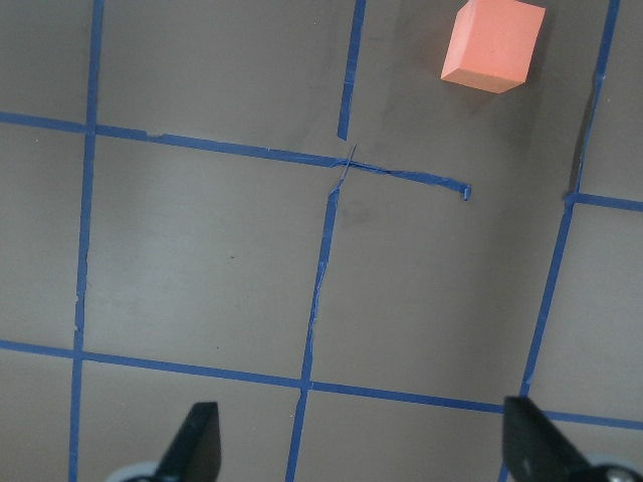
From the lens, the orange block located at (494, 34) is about 15 in away.
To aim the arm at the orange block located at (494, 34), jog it 5 in right and 8 in up.
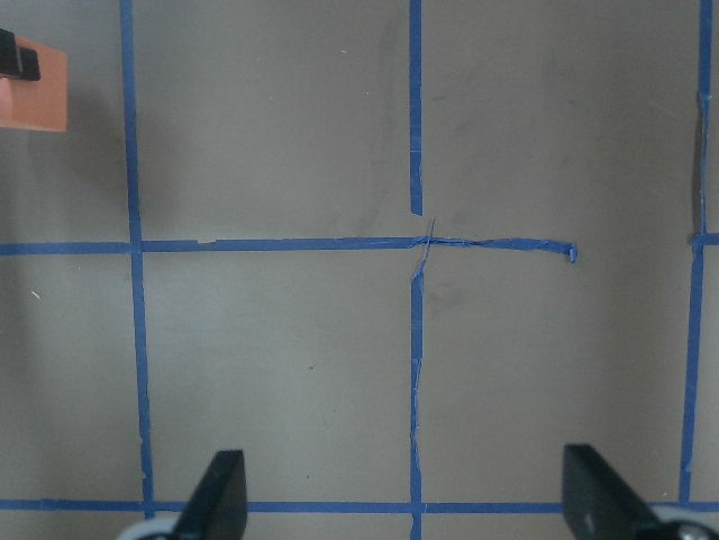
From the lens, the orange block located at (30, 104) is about 15 in away.
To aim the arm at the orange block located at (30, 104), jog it 10 in left and 6 in up.
